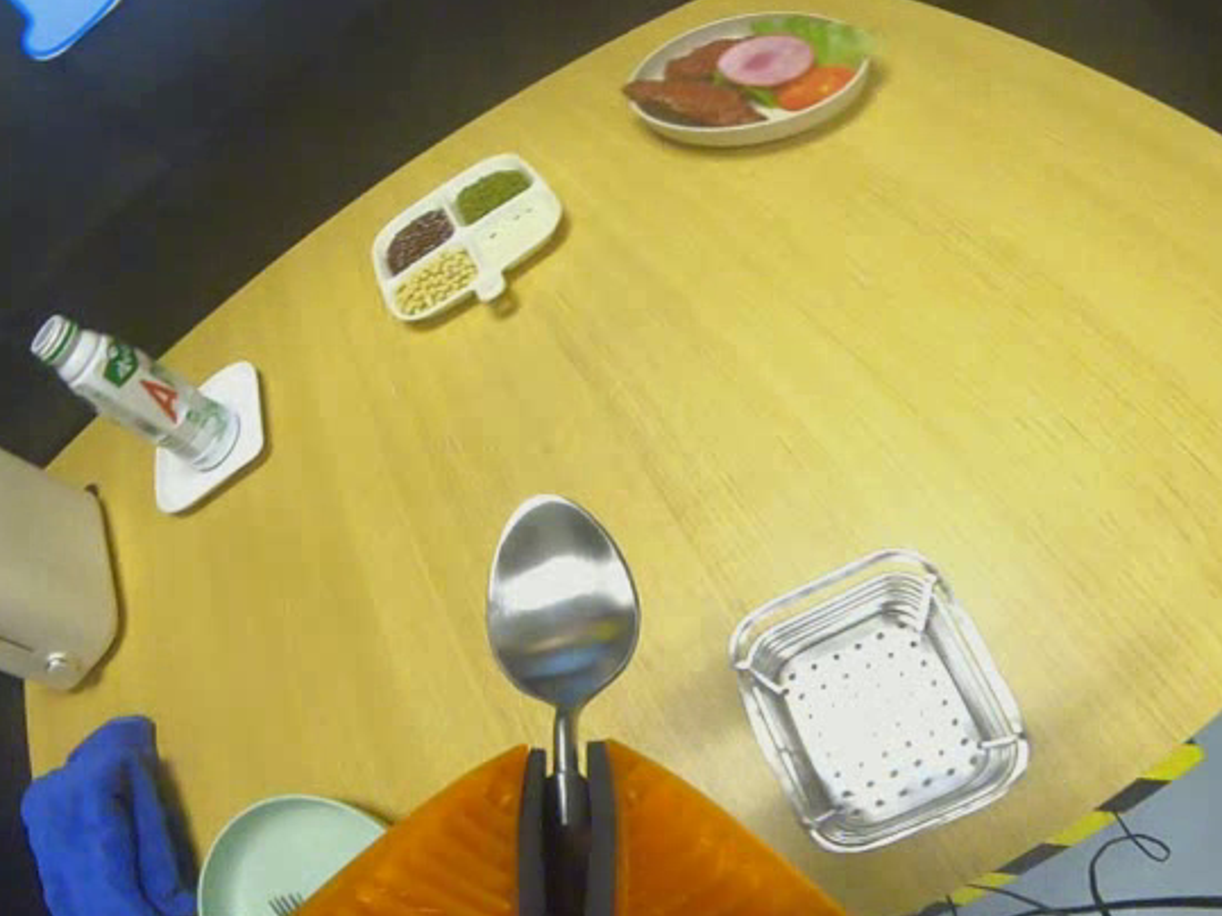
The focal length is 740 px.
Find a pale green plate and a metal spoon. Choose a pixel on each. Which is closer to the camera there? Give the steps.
Pale green plate: at (279, 853), depth ≈ 36.4 cm
Metal spoon: at (563, 615), depth ≈ 14.6 cm
Depths: 14.6 < 36.4
Closer to the camera: metal spoon
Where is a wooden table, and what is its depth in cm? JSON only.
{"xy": [919, 348], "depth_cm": 37.6}
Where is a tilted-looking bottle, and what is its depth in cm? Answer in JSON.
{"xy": [137, 391], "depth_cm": 52.8}
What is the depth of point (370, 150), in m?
0.72
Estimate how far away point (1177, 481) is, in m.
0.27
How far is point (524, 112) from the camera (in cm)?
70.6
